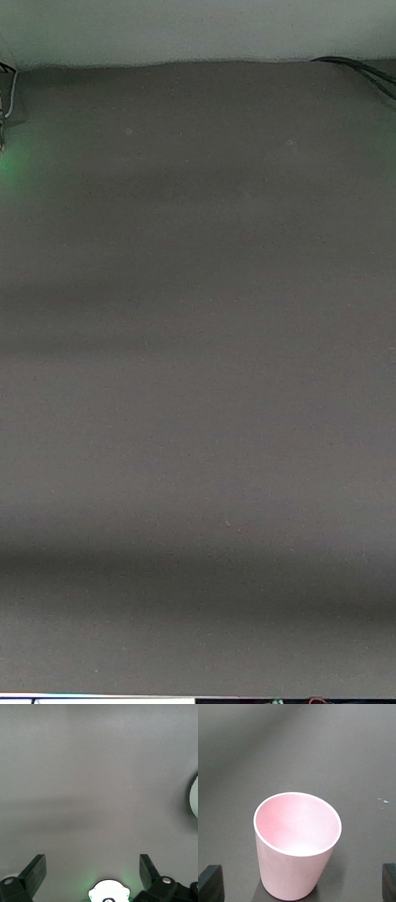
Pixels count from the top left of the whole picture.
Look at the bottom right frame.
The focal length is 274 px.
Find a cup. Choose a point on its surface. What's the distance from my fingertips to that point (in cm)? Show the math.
Where the fingertips would meet: at (304, 882), depth ~ 16.4 cm
Cup: at (296, 843), depth ~ 29.5 cm
Ahead = object depth - fingertip depth = 29.5 - 16.4 = 13.1 cm
Right of the fingertips ~ -1.7 cm
Down from the fingertips ~ 0.7 cm
Total distance = sqrt(ahead**2 + right**2 + down**2) = sqrt(13.1**2 + (-1.7)**2 + 0.7**2) = 13.2 cm
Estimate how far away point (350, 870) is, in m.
0.304
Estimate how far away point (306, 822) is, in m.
0.280
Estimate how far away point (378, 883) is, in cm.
29.5
